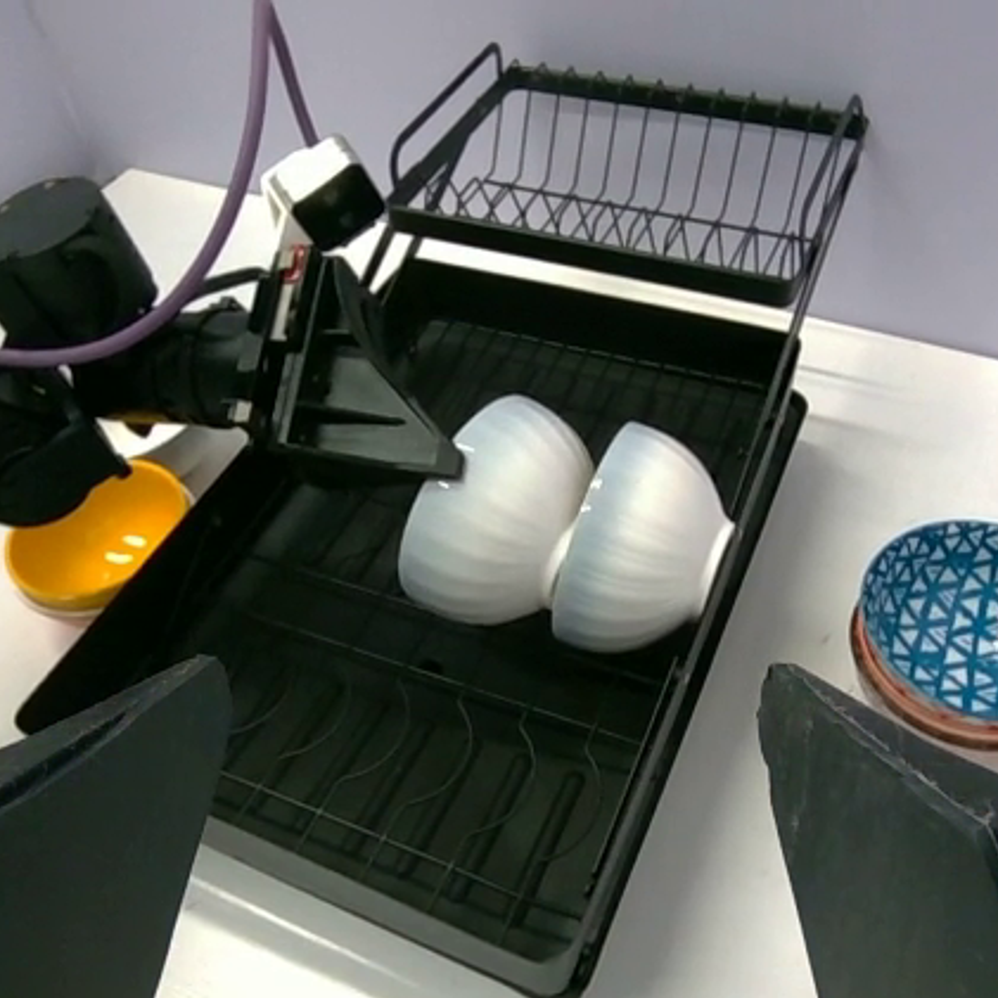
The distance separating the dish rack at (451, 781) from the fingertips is 35.3 cm.
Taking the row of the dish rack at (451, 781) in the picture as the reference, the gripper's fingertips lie above it.
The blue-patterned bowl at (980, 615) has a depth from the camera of 50.7 cm.
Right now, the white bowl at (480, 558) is 28.4 cm from the gripper tips.
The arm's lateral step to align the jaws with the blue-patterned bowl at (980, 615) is 25.3 cm right.
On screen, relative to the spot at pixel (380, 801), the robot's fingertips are higher.
